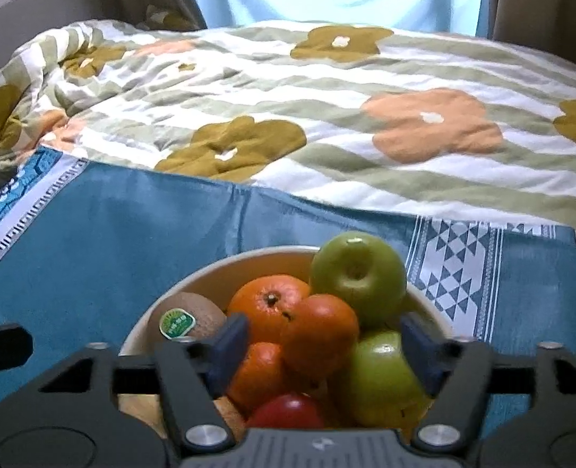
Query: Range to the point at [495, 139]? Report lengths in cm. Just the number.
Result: 65.8
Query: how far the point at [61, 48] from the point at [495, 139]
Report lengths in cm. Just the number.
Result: 126.7
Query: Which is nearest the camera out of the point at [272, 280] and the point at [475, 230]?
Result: point at [272, 280]
